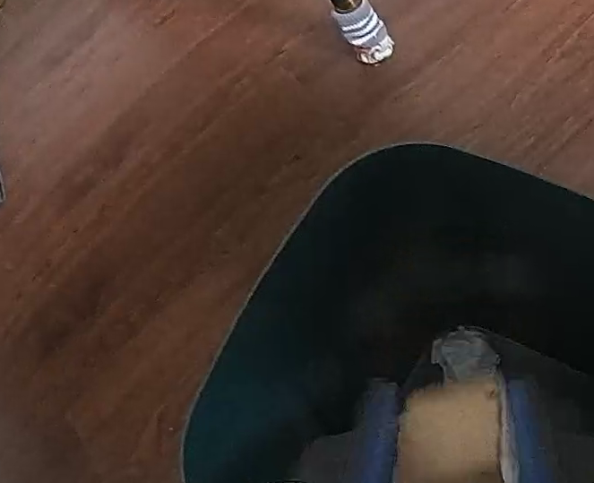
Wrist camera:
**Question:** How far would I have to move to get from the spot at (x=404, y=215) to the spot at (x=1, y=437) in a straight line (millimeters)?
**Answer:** About 672 millimeters.

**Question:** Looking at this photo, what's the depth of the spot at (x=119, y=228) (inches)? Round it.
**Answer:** Approximately 27 inches.

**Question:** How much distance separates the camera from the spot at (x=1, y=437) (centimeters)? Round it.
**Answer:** It's roughly 67 centimeters from the lens.

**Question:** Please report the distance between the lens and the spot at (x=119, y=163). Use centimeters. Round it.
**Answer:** Depth: 74 centimeters.

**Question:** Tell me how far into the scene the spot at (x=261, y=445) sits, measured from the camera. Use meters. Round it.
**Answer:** Depth: 0.30 meters.

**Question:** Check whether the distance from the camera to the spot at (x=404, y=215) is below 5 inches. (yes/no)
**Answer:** No

